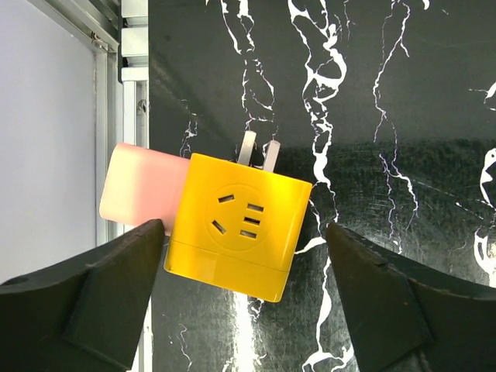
Were the yellow socket block at (242, 212) and the pale pink plug at (145, 180) swapped, would the camera then see the pale pink plug at (145, 180) to the right or left of the yellow socket block at (242, 212)? Right
If the yellow socket block at (242, 212) is tapped gently on its right side as the camera sees it, so it shifts a bit, are the pale pink plug at (145, 180) and the yellow socket block at (242, 212) further apart or closer together afterwards? Closer together
